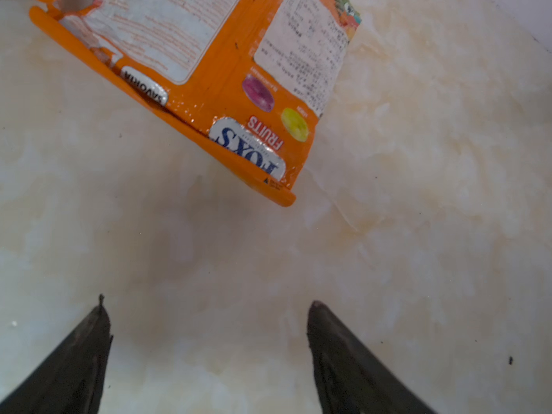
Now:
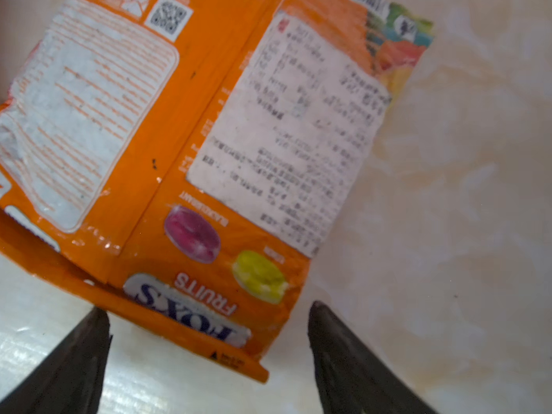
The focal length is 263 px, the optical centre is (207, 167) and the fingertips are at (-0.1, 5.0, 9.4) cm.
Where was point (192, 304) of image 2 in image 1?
[255, 142]
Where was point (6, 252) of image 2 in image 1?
[132, 94]
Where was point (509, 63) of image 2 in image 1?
[392, 49]
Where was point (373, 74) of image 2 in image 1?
[340, 26]
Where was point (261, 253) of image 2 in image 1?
[295, 110]
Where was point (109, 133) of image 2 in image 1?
[205, 23]
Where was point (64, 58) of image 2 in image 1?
out of view
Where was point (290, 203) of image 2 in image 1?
[308, 84]
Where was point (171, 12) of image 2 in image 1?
out of view
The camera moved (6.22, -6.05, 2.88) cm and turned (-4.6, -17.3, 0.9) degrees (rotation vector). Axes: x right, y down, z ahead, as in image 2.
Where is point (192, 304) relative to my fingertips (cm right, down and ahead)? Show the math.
Same point in image 1: (255, 142)
Lens distortion: small
With the camera's turn undone = (255, 142) rotated by (4.6, 17.3, -0.9) degrees = (345, 115)
Shift in y = 115 − 304 = -189 px
Pixels from centre = 115 − 167 = -52 px
Depth = (focal length × move down − pixels from centre × move ahead) ÷ shift = (263 × (-6.05) − (-52) × 2.88) ÷ (-189) = (-1591.15 − (-149.76)) ÷ (-189) = -1441.39 ÷ (-189) = 7.6 cm
Right of the camera ≈ -0.4 cm
Down from the camera ≈ 3.7 cm
Offset = (right, down, depth) − fingertips = (-0.4, 3.7, 7.6) − (-0.1, 5.0, 9.4) = (-0.3, -1.3, -1.8) cm
Between the fingers? no
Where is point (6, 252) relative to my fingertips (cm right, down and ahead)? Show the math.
Same point in image 1: (132, 94)
Lens distortion: small
With the camera's turn undone = (132, 94) rotated by (4.6, 17.3, -0.9) degrees = (211, 75)
Shift in x = 211 − 6 = 205 px
Pixels from centre = 211 − 207 = 4 px
Depth = (focal length × move right − pixels from centre × move ahead) ÷ shift = (263 × 6.22 − 4 × 2.88) ÷ 205 = (1635.86 − 11.52) ÷ 205 = 1624.34 ÷ 205 = 7.9 cm
Right of the camera ≈ -6.0 cm
Down from the camera ≈ 2.4 cm
Offset = (right, down, depth) − fingertips = (-6.0, 2.4, 7.9) − (-0.1, 5.0, 9.4) = (-5.9, -2.6, -1.5) cm
Between the fingers? no
